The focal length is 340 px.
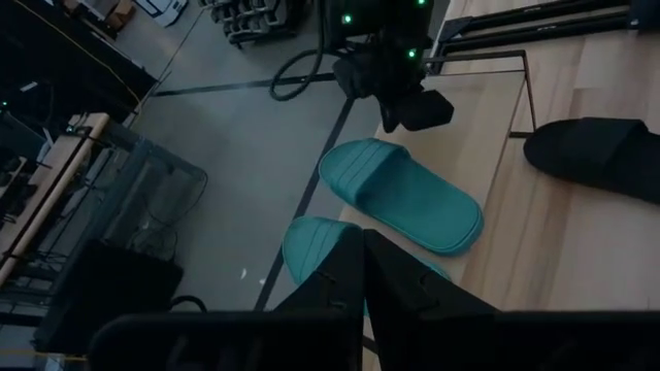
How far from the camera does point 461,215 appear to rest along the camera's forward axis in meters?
0.383

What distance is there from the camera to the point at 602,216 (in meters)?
0.450

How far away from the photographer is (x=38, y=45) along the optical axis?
3.320m

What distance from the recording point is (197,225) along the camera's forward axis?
243.0 cm

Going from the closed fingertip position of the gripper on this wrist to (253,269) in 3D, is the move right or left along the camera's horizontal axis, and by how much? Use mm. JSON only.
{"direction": "left", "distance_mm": 471}

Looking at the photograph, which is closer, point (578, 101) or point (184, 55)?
point (578, 101)

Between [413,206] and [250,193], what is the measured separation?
1959 mm

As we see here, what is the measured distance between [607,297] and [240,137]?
99.80 inches

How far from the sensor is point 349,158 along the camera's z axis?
0.479 m

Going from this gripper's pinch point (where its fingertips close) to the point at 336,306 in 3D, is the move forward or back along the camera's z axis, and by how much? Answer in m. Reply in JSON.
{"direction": "back", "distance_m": 0.050}

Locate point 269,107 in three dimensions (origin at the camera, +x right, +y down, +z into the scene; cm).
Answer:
(-49.1, -63.4, 261.5)

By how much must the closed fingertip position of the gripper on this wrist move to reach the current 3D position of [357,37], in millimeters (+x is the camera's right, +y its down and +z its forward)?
(18, -191, 269)

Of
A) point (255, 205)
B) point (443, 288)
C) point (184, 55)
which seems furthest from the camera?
point (184, 55)

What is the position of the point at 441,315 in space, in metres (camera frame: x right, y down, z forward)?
(0.018, 0.021, 0.055)

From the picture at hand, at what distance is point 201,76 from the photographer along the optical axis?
3.617 m

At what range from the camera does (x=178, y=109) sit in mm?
3562

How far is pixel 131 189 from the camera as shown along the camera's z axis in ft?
7.818

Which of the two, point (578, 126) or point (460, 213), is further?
point (578, 126)

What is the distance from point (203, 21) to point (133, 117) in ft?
5.250

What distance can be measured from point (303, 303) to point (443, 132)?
465 millimetres

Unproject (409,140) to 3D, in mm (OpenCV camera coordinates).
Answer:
(118, -73, 510)

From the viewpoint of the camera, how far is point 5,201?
2.122m

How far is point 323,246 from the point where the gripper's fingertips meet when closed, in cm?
34.0

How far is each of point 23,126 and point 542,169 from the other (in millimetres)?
3352

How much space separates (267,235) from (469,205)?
172.1 centimetres

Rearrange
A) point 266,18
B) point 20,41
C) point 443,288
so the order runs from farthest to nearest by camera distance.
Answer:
point 20,41, point 266,18, point 443,288

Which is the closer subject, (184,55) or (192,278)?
(192,278)
